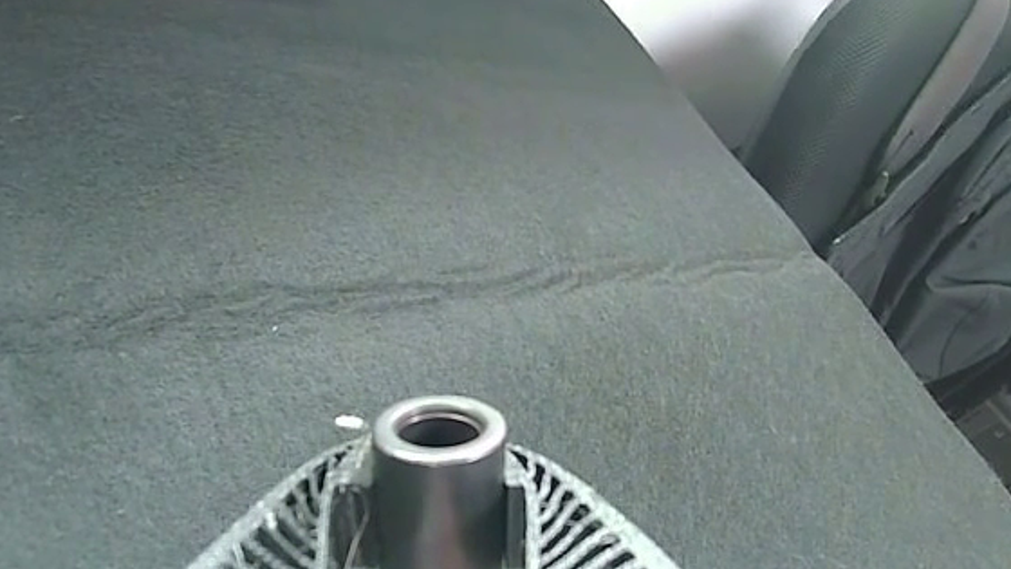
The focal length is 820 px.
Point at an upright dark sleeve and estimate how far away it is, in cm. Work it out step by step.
Pixel: (439, 537)
Edge pixels: (372, 529), (506, 532)
Apparent size = √((506 - 372)² + (532 - 529)²) = 134 px
True size ≈ 2.0 cm
Depth = focal length × true size / apparent size = 820 × 2.0 / 134 = 12.2 cm
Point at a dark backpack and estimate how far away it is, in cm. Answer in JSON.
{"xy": [934, 139], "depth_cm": 70.9}
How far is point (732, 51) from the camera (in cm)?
86.3
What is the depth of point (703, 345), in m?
0.37
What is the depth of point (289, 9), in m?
0.40
